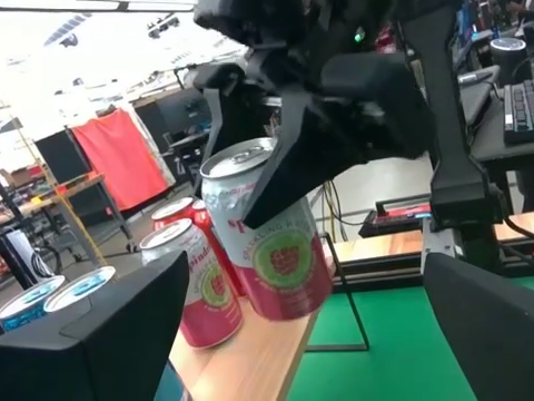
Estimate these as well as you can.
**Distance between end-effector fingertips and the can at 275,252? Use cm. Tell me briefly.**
approx 13.0 cm

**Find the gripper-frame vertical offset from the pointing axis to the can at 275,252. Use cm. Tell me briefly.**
The gripper should go 5.6 cm down.

